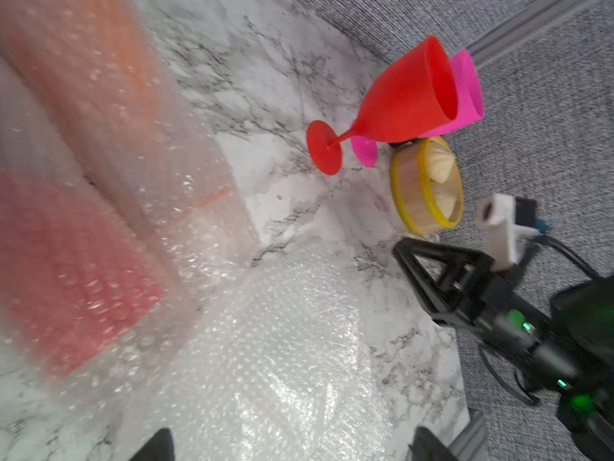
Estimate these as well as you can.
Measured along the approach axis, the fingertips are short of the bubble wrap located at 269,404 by 6.1 in.
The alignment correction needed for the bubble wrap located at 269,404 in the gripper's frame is 0.7 in to the left and 6.4 in down.
